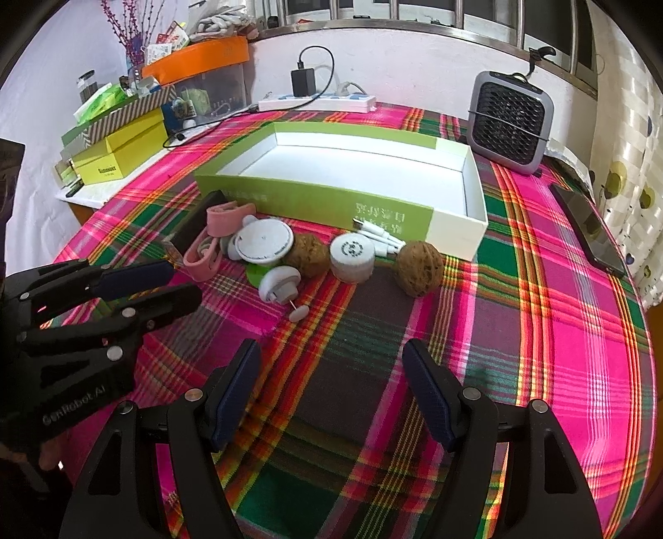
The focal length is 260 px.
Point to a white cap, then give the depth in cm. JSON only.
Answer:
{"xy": [352, 253], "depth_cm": 14.9}

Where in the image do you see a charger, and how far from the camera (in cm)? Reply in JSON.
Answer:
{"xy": [303, 82], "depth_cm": 41.9}

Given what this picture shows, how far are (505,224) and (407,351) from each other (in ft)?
0.566

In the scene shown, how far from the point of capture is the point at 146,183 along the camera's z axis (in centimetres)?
29.7

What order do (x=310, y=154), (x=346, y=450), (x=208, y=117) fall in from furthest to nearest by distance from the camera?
(x=208, y=117) > (x=310, y=154) > (x=346, y=450)

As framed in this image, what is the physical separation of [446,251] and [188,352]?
181 millimetres

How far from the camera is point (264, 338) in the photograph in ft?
0.447

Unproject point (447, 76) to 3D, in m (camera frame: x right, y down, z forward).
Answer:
(0.251, -0.433, 0.373)

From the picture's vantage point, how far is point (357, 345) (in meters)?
0.132

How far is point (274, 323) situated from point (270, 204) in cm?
10.0

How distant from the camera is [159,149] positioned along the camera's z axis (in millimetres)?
398

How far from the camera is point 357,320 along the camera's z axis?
0.142 meters

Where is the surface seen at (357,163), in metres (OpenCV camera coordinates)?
(0.030, -0.125, 0.257)

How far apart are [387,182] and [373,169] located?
29 mm

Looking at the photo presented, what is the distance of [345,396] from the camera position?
11.5cm

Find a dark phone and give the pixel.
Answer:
(588, 228)

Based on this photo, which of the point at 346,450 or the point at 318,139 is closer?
the point at 346,450

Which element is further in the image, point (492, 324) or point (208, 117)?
point (208, 117)

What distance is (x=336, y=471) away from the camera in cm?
9.1

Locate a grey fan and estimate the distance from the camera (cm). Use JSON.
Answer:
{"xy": [511, 122], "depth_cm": 22.1}

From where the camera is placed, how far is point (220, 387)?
0.075 metres
